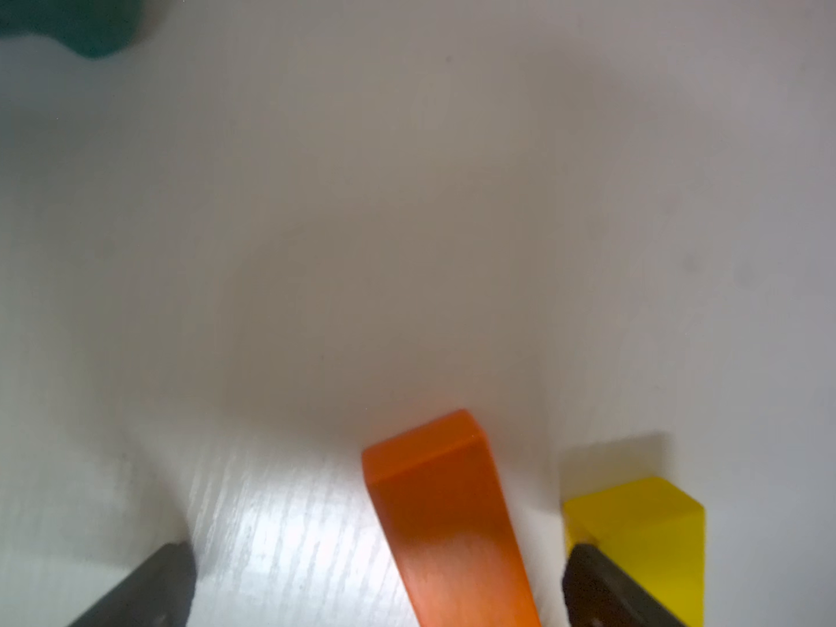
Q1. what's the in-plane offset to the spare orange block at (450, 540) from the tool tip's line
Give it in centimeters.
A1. 1.6 to the right, then 1.1 up

